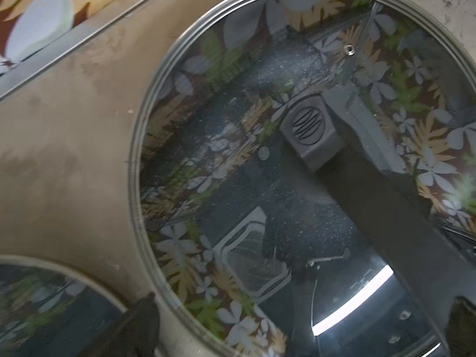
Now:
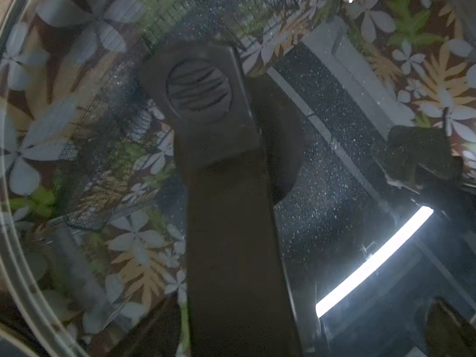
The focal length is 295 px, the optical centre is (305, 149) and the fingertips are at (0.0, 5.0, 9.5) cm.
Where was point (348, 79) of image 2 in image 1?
[360, 130]
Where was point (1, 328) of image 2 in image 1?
[97, 284]
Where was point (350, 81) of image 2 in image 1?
[362, 131]
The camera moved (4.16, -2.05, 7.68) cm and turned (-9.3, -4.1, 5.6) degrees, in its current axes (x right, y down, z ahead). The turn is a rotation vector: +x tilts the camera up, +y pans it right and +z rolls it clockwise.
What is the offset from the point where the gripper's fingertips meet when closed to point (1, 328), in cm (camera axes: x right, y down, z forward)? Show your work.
Match in image 1: (97, 284)
Lens distortion: small
Without the rotation = (97, 284) rotated by (9.3, 4.1, -5.6) degrees = (149, 242)
Disparity in x = 149 - 1 = 148 px
Pixels from centre = 149 - 305 = -156 px
Depth = (focal length * move right - pixels from centre * move ahead) / disparity = (295 * 4.16 - (-156) * 7.68) / 148 = (1227.2 - (-1198.08)) / 148 = 2425.28 / 148 = 16.4 cm
Right of the camera ≈ -17.0 cm
Down from the camera ≈ 9.3 cm
Offset = (right, down, depth) - fingertips = (-17.0, 9.3, 16.4) - (0.0, 5.0, 9.5) = (-17.0, 4.3, 6.9) cm
Would closing now pinch that exact spot? no
